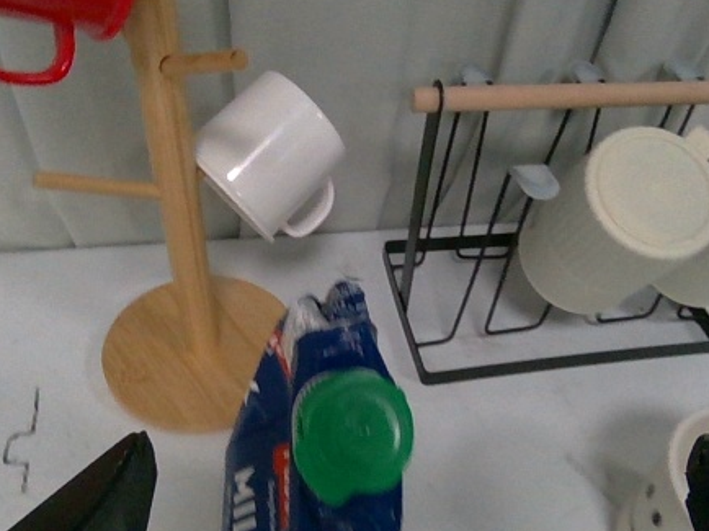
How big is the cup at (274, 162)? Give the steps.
Physical size ≈ 6.7 cm
Opposite edges: (231, 206), (322, 115)
Apparent size = √((322 - 231)² + (206 - 115)²) = 129 px
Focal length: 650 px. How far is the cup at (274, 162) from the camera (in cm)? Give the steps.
Depth = focal length · physical size / apparent size = 650 · 6.7 / 129 = 33.8 cm
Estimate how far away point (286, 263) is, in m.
0.502
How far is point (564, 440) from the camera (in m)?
0.409
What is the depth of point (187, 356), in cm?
41.7
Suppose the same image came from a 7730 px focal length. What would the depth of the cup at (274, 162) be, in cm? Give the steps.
Depth = focal length · physical size / apparent size = 7730 · 6.7 / 129 = 401.5 cm
